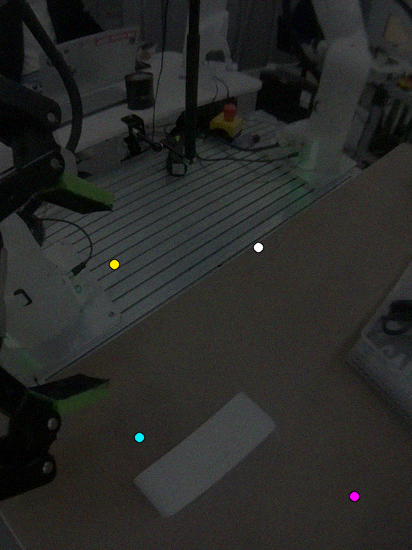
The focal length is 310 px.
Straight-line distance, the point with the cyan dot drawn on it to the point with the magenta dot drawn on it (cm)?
25

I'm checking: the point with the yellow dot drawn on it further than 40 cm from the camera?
yes

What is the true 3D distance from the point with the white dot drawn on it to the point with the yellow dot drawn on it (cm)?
34

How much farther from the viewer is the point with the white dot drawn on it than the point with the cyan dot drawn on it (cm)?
19

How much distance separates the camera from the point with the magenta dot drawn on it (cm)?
24

